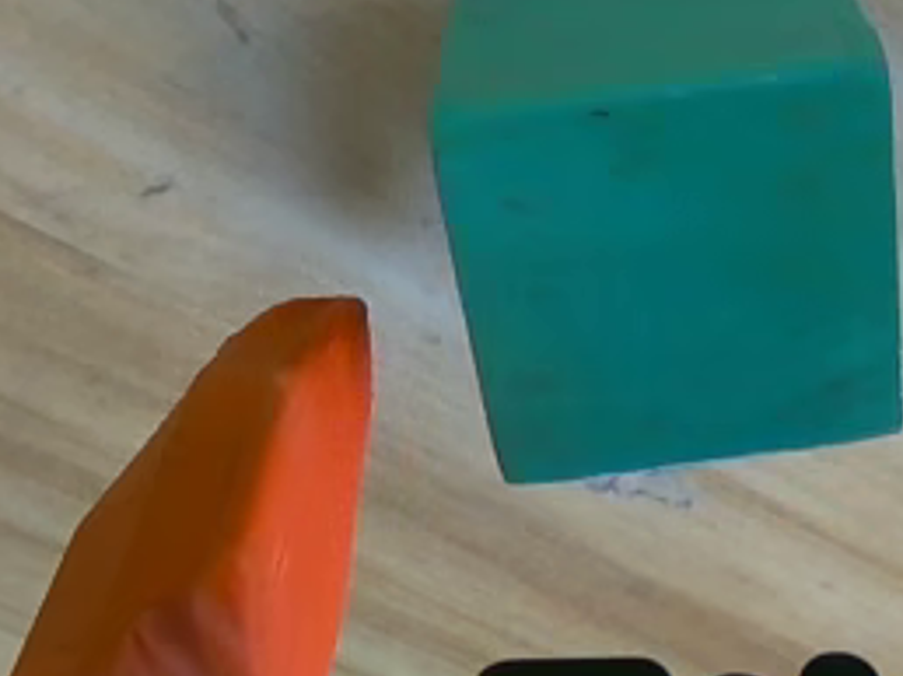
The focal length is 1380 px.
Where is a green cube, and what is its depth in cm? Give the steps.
Position in the image: (659, 127)
Edge pixels: (448, 237), (892, 179)
Size in pixels = √((892 - 448)² + (237 - 179)²) = 448 px
True size ≈ 3.9 cm
Distance from the camera = focal length × true size / size in pixels = 1380 × 3.9 / 448 = 12.0 cm
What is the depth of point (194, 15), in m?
0.152
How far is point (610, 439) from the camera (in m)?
0.133
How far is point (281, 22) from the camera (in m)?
0.153
